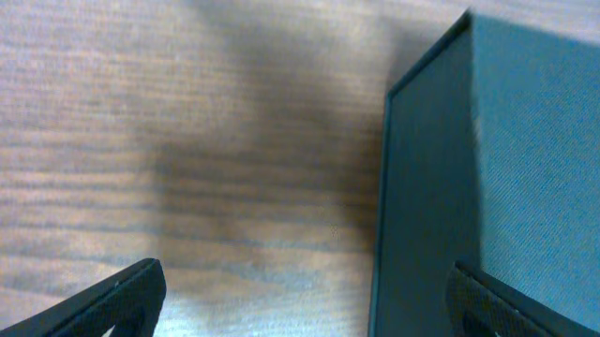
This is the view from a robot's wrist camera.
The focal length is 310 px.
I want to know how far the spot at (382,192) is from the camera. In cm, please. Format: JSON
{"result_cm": 18.4}
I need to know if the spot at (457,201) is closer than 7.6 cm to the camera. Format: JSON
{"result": false}
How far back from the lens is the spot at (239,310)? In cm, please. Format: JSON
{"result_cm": 15.9}
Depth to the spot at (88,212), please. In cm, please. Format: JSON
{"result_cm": 15.5}
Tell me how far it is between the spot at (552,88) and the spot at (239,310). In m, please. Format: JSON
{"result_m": 0.176}
